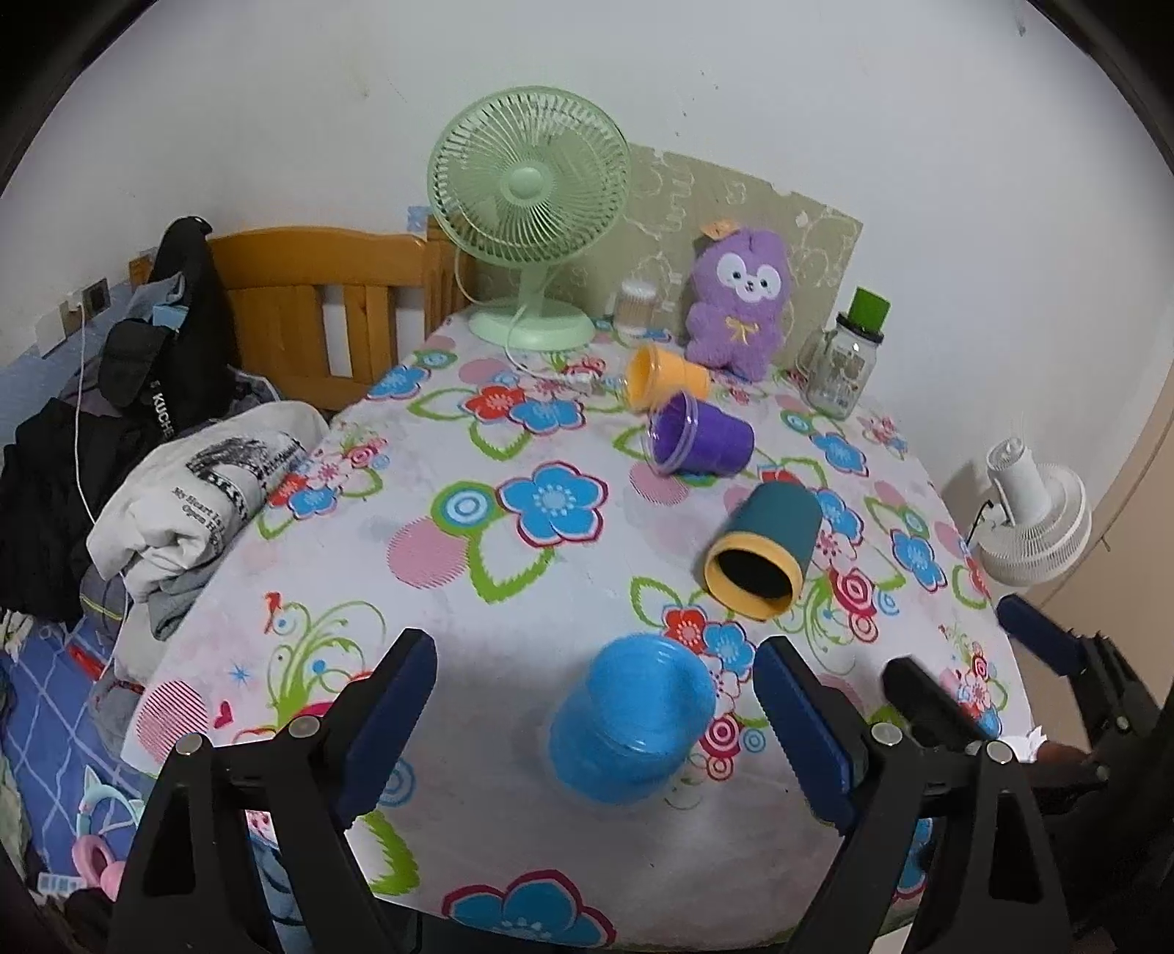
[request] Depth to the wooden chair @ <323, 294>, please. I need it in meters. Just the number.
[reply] 0.647
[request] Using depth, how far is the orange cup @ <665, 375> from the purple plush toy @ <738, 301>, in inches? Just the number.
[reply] 8.6
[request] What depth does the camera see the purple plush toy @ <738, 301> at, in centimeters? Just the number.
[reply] 52.8
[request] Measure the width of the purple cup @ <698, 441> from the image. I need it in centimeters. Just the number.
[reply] 6.6
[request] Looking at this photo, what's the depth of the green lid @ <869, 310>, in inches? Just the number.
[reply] 18.2
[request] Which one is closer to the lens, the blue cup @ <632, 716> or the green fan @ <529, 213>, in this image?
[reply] blue cup
